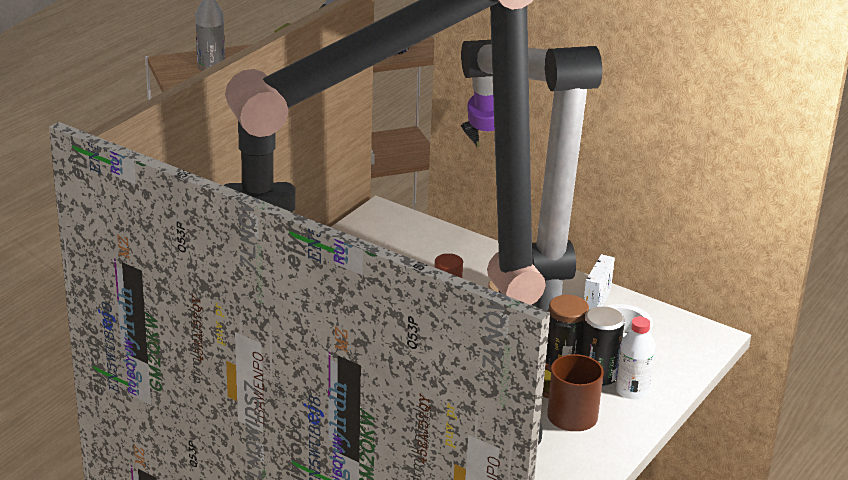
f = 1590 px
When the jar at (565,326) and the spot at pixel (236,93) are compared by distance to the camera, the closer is the spot at pixel (236,93).
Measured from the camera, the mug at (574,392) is two hundred fifty-one centimetres away.
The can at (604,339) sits two hundred sixty centimetres from the camera.
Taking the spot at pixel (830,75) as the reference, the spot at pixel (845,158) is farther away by two hundred fifty-one centimetres.
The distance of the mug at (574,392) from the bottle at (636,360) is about fourteen centimetres.
